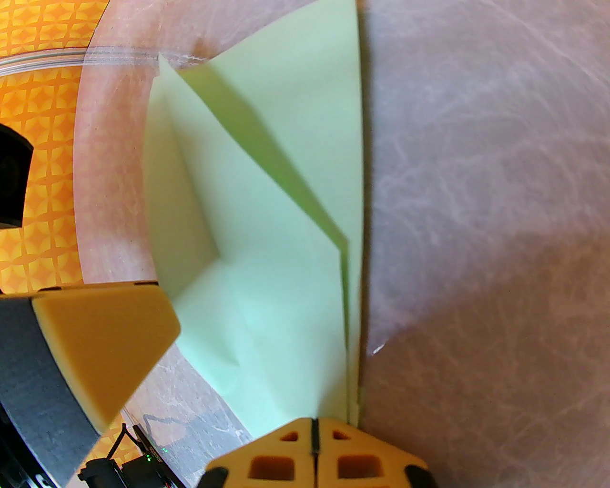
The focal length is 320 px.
Measure the gap from the fingertips to the paper at <277, 286>.
a) 0.04 meters
b) 0.09 meters
a
